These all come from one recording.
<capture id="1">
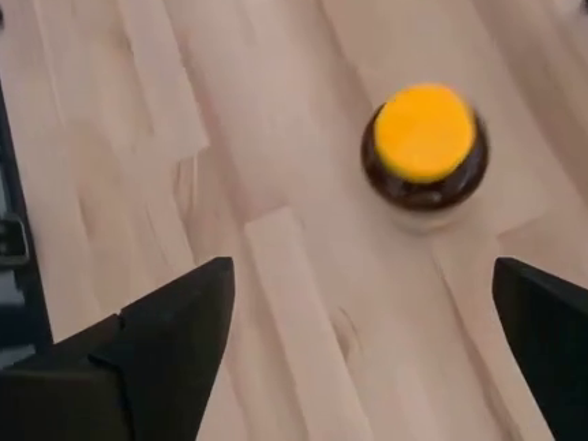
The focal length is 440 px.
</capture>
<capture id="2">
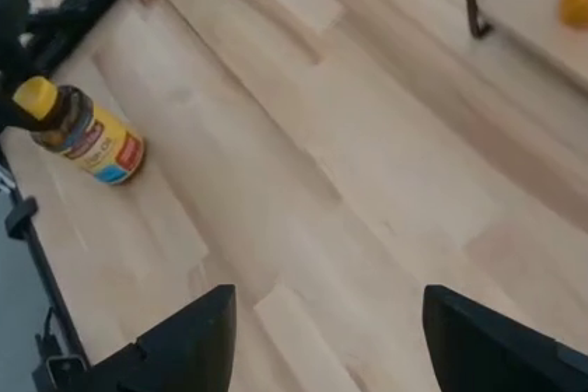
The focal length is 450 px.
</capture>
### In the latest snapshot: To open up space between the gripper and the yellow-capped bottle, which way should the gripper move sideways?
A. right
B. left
A

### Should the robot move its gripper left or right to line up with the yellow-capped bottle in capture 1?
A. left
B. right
B

